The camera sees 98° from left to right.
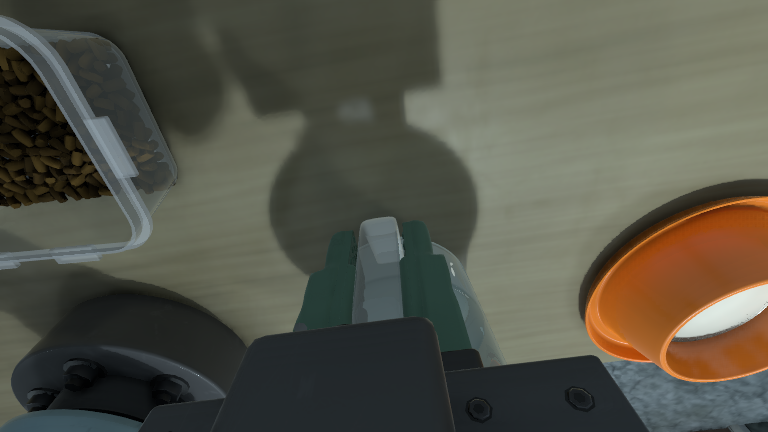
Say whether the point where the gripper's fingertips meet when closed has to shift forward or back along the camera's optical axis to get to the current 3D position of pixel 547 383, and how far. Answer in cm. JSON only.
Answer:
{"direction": "back", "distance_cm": 9.4}

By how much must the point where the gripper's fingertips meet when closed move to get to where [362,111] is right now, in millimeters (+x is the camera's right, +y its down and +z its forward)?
(-11, -74, 27)

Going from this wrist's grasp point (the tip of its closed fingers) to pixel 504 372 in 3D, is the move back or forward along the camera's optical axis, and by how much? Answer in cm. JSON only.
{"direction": "back", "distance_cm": 9.1}

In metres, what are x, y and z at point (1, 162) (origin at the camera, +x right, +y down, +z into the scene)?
(-0.208, -0.029, 0.183)

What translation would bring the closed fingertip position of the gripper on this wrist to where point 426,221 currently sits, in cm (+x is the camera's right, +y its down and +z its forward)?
(2.9, -1.3, 6.8)

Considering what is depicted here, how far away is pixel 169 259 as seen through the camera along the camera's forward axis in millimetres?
238

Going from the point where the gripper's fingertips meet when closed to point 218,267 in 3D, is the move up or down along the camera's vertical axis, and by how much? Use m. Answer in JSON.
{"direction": "down", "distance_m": 0.021}

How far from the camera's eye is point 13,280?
24.6cm

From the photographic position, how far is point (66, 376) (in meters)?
0.219

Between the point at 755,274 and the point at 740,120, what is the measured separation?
0.294ft

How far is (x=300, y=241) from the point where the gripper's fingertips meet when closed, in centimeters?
9.4

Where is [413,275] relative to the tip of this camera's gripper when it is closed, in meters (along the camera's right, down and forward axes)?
(0.011, 0.004, -0.043)

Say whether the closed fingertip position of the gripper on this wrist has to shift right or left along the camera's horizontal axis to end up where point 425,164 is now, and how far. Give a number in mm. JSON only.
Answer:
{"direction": "right", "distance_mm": 26}

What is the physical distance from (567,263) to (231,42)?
0.841ft

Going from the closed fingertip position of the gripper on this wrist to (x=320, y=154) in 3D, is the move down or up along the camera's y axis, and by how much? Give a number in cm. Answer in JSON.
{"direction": "up", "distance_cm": 5.3}

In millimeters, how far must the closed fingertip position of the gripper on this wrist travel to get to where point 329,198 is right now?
72

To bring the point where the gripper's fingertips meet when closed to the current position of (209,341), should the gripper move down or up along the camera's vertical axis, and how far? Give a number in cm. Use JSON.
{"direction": "down", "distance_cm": 7.9}

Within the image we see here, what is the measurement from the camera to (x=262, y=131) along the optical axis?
0.622ft

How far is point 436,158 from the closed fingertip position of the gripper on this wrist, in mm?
74

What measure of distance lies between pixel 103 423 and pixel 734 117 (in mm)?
408
